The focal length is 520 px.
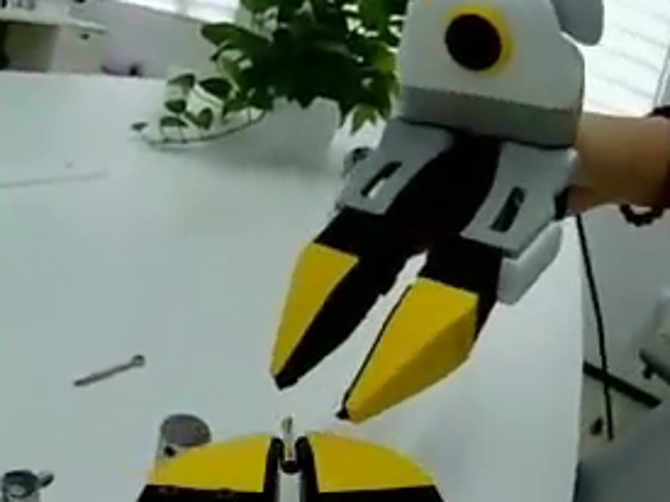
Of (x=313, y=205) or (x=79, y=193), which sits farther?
(x=313, y=205)

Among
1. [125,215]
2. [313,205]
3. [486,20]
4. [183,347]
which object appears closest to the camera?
[486,20]

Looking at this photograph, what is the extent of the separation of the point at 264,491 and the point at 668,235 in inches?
97.16

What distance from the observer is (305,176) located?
848mm

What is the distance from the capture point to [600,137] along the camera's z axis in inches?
8.97

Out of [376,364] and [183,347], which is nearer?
[376,364]

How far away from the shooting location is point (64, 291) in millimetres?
335

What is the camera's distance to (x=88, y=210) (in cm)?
46.8

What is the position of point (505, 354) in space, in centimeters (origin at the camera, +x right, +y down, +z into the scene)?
(16.8, 10.2, 47.9)

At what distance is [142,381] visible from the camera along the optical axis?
0.286 metres

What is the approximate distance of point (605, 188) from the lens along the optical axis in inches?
9.54

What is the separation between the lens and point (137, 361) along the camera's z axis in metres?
0.299

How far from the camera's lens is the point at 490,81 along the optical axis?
0.181 m

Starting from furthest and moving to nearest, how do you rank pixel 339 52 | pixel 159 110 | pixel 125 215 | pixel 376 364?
pixel 159 110 > pixel 339 52 > pixel 125 215 > pixel 376 364

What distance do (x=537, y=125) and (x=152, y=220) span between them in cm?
41.0

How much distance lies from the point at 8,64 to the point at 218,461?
406.4 cm

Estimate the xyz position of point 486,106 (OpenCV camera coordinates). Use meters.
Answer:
(0.060, -0.055, 0.190)

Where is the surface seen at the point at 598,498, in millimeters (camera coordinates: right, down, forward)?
(192, 179, 305)

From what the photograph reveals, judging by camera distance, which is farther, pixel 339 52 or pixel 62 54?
pixel 62 54

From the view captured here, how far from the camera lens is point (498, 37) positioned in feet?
0.551

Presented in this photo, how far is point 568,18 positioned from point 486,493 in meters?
0.269

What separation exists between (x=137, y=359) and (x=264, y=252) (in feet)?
0.771

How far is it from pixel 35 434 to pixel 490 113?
25.9 cm
